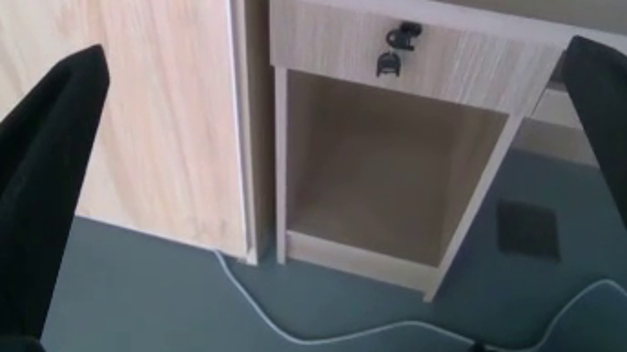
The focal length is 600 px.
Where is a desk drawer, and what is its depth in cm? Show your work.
Location: (469, 68)
Endpoints: (272, 30), (546, 83)
Apparent size = √((546 - 272)² + (83 - 30)²) = 279 px
True size ≈ 27.5 cm
Depth = focal length × true size / apparent size = 600 × 27.5 / 279 = 59.1 cm
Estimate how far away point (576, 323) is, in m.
0.983
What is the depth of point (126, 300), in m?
1.005
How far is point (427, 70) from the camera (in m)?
0.602
